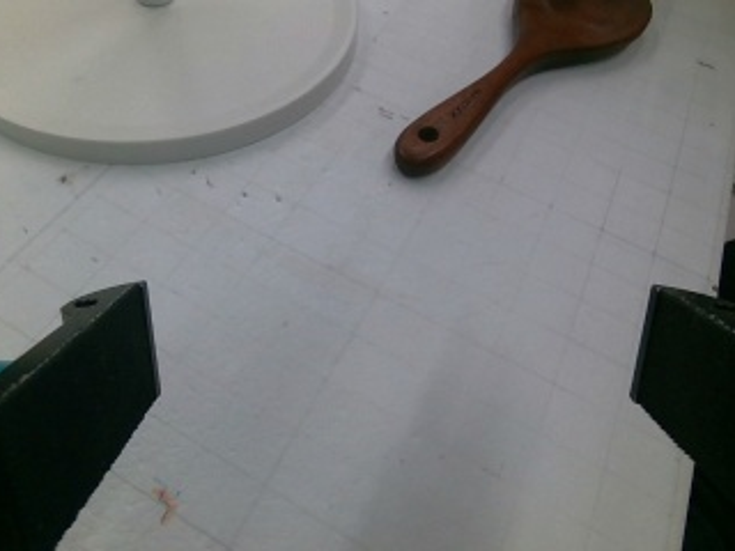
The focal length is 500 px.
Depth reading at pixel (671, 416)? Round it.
9 cm
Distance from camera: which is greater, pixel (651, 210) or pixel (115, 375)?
Pixel (651, 210)
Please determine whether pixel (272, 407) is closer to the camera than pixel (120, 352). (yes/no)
No
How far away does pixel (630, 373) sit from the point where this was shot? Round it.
19 cm
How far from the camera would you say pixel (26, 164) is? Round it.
20 cm
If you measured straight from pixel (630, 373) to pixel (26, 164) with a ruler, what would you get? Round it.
25 cm
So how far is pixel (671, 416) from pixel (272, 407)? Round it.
12 cm
